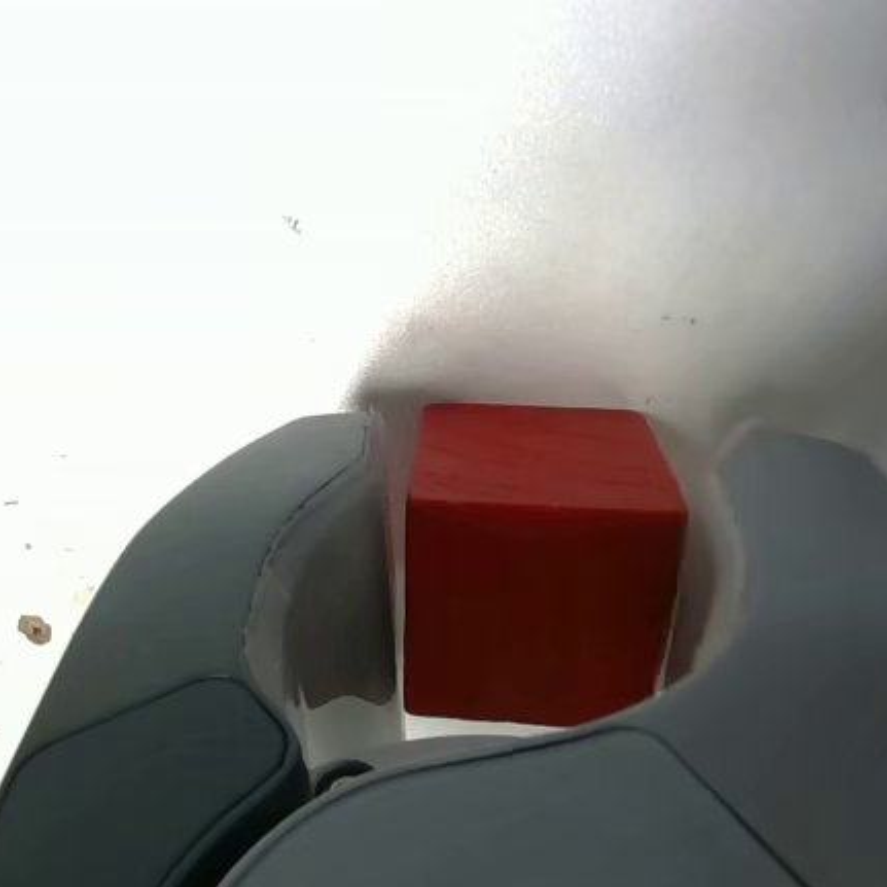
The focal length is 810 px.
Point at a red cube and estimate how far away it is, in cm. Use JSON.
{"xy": [548, 513], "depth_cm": 11.2}
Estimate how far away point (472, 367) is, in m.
0.15
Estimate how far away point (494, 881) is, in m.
0.05
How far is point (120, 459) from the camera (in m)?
0.16
